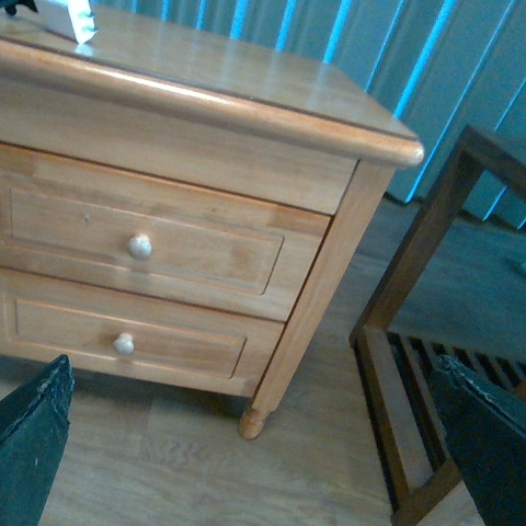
sideways and up-down fingertip shift to the charger at (73, 18) - left by 12.7 centimeters and up by 7.0 centimeters
the drawer at (78, 219) fingertip range - 38.5 centimeters
fingertip approach distance the charger at (73, 18) - 35.8 centimeters
